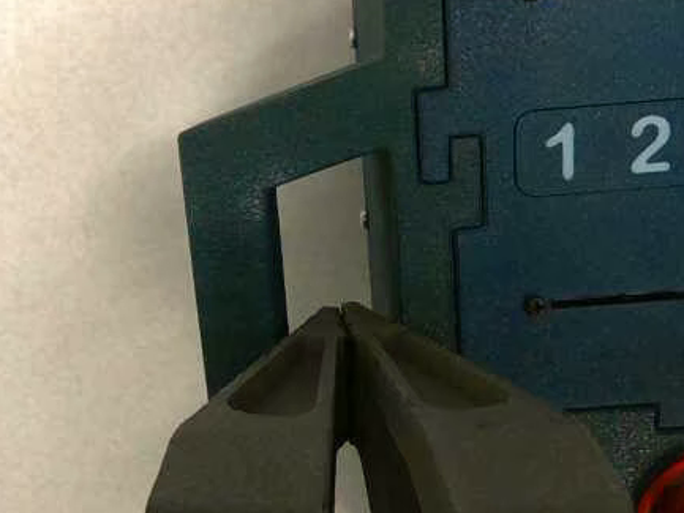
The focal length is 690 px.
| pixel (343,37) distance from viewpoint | 19 centimeters. |
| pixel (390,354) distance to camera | 11 centimeters. |
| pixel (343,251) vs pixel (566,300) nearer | Pixel (566,300). |
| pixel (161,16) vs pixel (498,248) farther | Pixel (161,16). |
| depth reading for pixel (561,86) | 12 centimeters. |
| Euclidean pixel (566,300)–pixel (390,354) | 4 centimeters. |
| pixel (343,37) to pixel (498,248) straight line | 9 centimeters. |
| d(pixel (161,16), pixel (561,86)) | 12 centimeters. |
